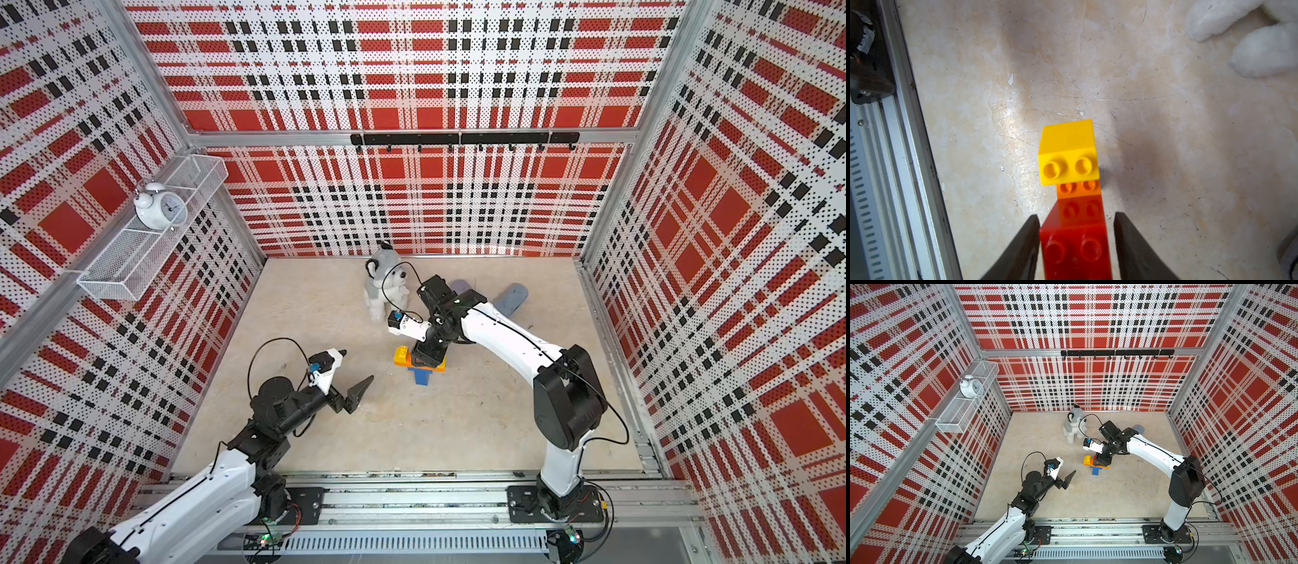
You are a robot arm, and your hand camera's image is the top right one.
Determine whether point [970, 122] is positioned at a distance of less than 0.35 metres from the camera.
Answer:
yep
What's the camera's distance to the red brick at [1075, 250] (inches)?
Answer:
2.7
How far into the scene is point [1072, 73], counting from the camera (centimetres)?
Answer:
23.1
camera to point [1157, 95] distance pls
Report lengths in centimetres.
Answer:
21.8
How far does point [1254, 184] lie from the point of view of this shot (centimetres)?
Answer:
20.3
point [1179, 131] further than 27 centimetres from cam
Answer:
nope
